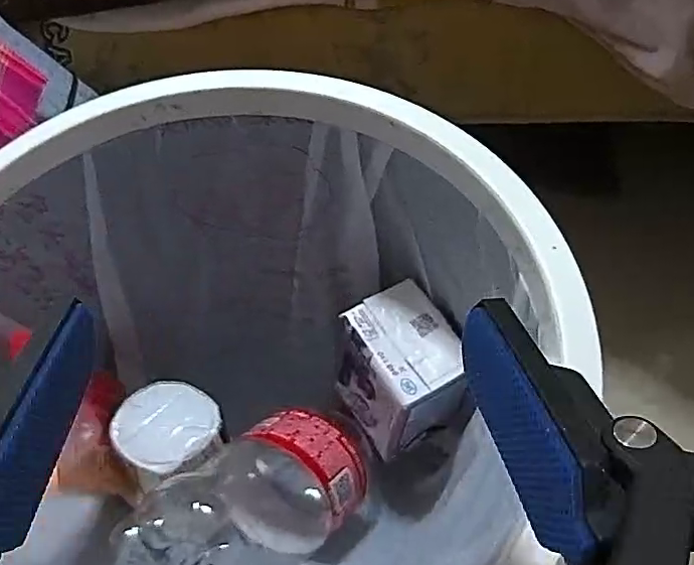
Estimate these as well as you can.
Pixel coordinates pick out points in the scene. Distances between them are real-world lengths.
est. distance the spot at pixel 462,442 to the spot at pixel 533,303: 9.2 centimeters.
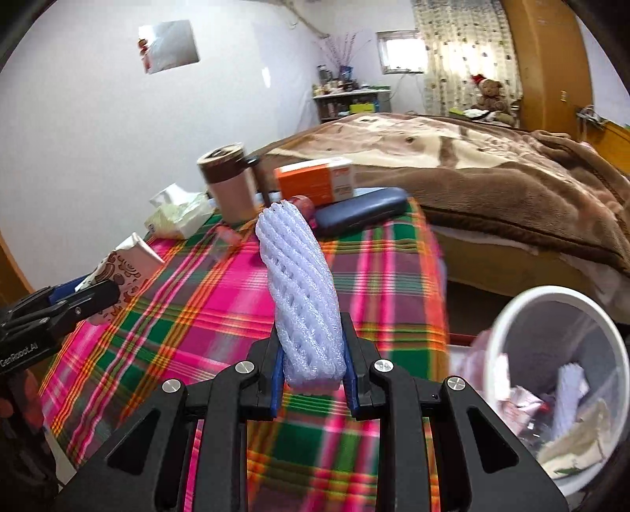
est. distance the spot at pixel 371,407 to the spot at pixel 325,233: 28.2 centimeters.
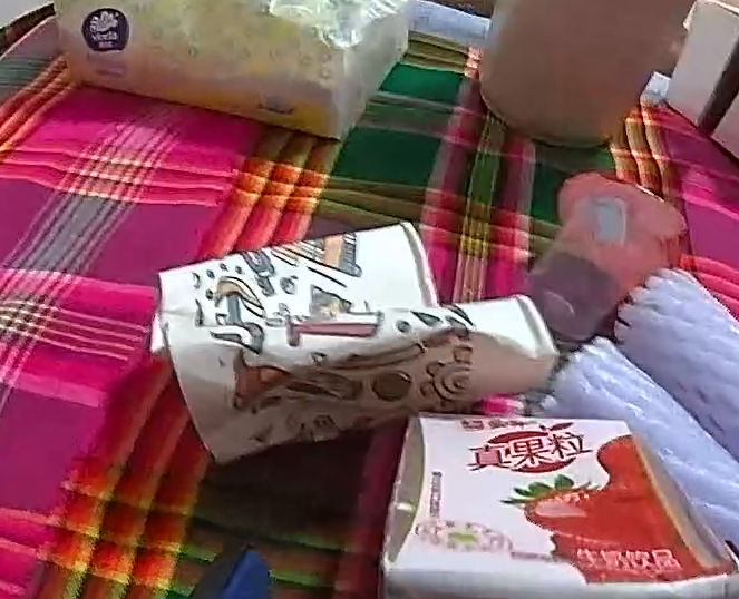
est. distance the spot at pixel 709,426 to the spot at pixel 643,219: 6.8 centimeters.
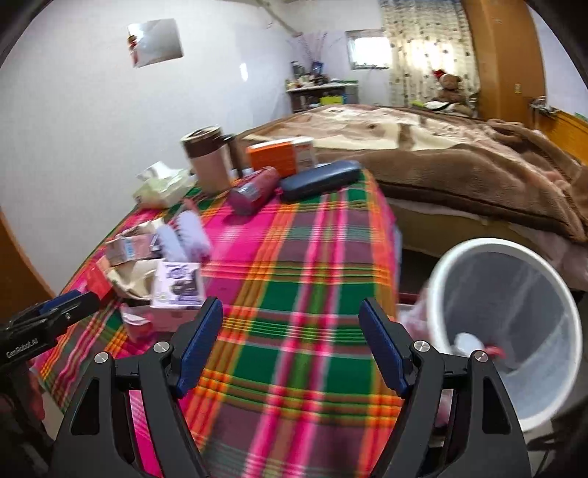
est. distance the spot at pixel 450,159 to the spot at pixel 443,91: 207.2 centimeters.
